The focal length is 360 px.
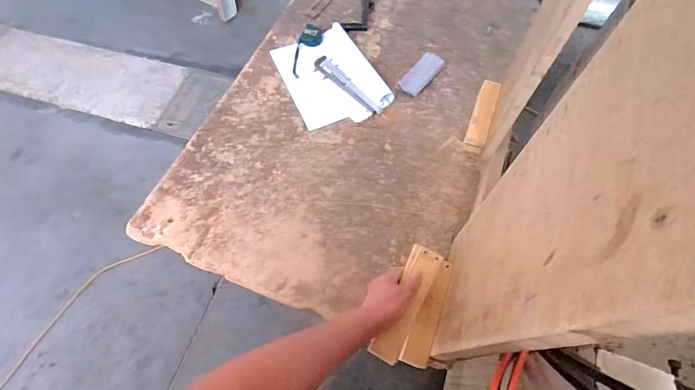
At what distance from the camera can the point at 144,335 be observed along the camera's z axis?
1.307 m

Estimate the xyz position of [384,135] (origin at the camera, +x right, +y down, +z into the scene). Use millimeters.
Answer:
(90, -144, 877)

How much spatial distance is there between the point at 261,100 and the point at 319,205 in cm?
34.6

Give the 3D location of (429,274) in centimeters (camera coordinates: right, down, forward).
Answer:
(13.0, 12.7, 57.3)

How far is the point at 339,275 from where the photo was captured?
2.392ft

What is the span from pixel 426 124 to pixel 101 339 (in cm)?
133.3

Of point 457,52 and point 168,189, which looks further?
point 457,52

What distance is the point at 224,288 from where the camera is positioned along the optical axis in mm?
1389

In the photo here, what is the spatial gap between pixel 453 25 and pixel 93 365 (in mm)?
1619

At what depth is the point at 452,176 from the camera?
0.818 metres

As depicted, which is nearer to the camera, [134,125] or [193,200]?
[193,200]

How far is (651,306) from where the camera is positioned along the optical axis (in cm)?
15.5

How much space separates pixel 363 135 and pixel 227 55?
1476 mm

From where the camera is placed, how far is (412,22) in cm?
104.0

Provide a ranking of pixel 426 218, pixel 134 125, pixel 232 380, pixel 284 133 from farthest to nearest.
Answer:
pixel 134 125, pixel 284 133, pixel 426 218, pixel 232 380

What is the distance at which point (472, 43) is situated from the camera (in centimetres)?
100.2

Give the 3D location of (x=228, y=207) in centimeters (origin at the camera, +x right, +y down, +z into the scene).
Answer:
(-26.5, 2.7, 80.5)

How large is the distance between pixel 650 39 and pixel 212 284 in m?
1.442

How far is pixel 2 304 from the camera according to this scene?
1356 millimetres

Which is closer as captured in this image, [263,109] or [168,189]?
[168,189]

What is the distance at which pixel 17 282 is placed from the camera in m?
1.425

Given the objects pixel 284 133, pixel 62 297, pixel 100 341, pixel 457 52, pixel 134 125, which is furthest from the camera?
pixel 134 125

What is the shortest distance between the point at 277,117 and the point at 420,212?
0.431 meters
